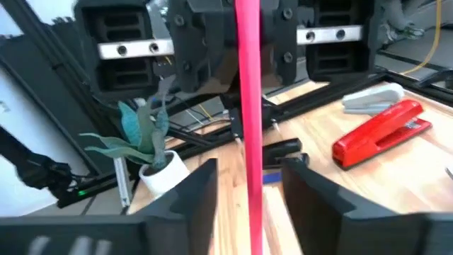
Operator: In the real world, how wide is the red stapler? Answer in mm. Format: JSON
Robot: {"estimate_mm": 57}
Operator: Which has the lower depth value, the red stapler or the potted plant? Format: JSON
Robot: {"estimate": "red stapler"}
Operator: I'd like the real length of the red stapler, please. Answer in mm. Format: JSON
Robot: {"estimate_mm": 170}
